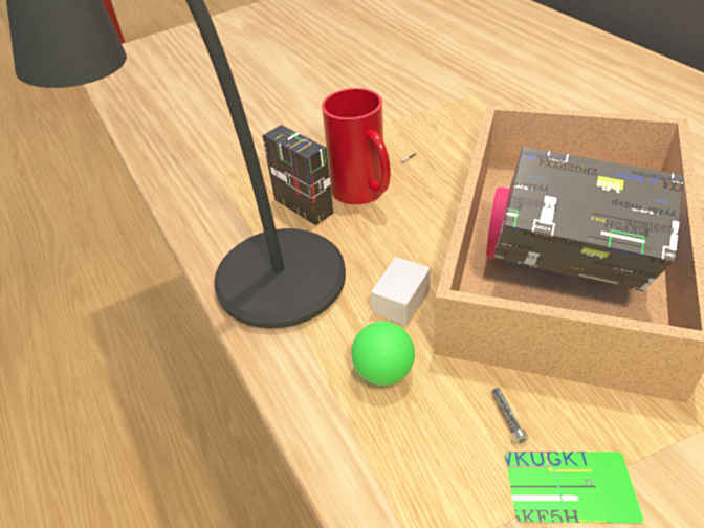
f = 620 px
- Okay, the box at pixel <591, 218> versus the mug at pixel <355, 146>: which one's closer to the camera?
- The box.
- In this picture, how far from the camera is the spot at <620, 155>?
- 69.6 centimetres.
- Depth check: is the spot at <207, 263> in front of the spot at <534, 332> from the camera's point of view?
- No.
